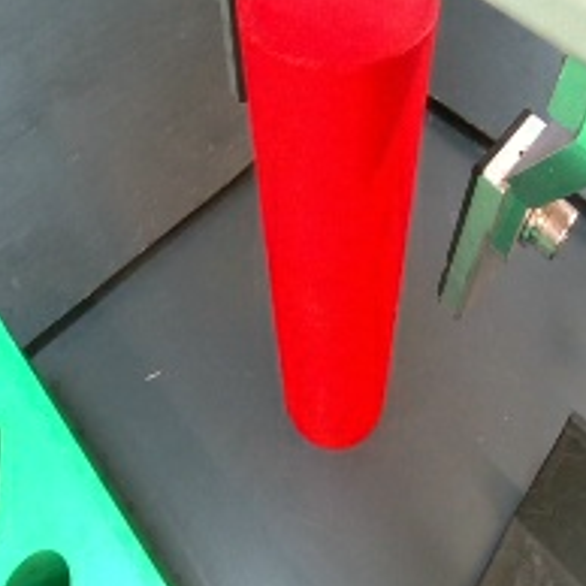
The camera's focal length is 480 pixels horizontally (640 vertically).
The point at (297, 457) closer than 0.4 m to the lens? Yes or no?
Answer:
Yes.
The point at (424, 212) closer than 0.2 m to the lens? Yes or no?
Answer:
No.
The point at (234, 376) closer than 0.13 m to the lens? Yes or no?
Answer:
No.
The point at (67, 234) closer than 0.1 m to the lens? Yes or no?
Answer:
No.
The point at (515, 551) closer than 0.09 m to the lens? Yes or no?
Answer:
No.
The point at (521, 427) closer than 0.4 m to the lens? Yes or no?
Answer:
Yes.
